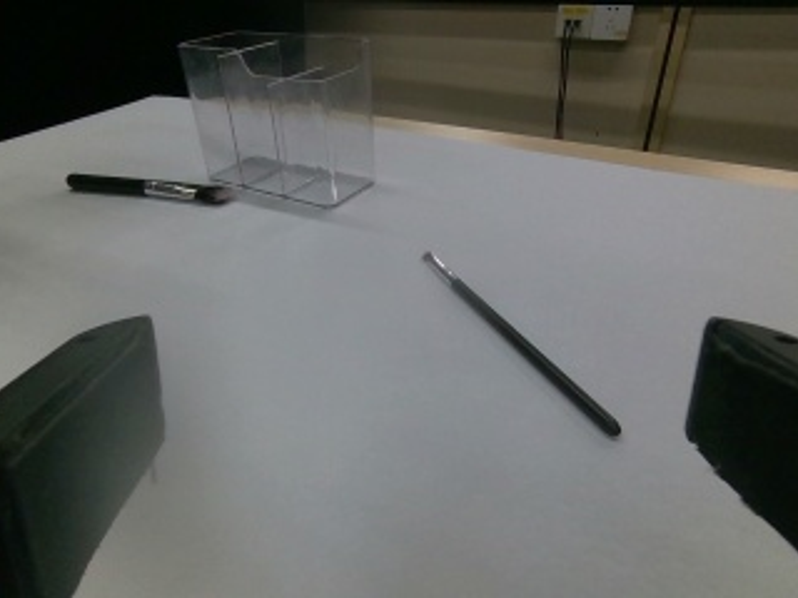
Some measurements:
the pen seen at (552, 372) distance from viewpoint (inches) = 9
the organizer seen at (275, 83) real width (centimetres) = 13
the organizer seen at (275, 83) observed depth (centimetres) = 34
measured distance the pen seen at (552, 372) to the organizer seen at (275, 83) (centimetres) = 24
